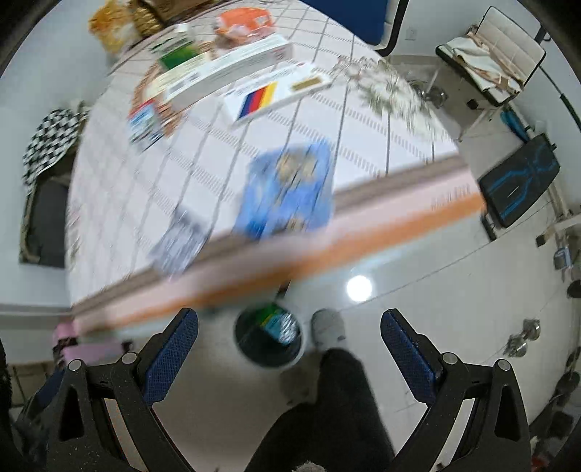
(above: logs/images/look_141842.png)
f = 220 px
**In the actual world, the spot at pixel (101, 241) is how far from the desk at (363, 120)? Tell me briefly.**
Around 44.6 centimeters, point to point.

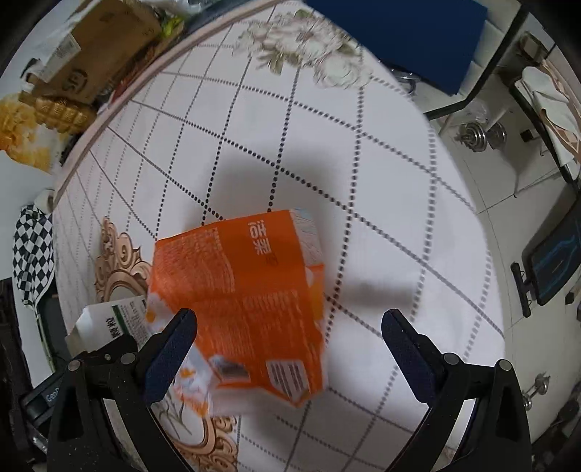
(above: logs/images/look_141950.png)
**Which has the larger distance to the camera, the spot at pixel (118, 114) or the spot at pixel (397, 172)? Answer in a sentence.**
The spot at pixel (118, 114) is deeper.

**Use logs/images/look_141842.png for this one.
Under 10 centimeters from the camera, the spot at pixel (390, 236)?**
no

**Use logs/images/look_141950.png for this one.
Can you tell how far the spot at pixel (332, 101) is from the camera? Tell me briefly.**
Close to 16.1 centimeters.

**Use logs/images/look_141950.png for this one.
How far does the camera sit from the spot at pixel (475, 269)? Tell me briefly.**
12.9 centimeters.

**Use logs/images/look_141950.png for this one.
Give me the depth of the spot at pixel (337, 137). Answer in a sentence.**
It's roughly 16.0 centimeters from the lens.

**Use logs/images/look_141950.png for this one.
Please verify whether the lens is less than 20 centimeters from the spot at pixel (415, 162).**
yes

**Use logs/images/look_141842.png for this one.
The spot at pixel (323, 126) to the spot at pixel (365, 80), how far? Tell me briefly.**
12.3 centimeters or so.

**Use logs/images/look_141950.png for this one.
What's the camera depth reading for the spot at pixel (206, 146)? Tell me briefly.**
18.9 centimeters or so.

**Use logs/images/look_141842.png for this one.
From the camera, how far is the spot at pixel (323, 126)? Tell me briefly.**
Roughly 25.3 centimeters from the viewpoint.

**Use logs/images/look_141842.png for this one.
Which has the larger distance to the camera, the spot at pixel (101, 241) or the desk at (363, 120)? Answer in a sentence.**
The farther one is the spot at pixel (101, 241).

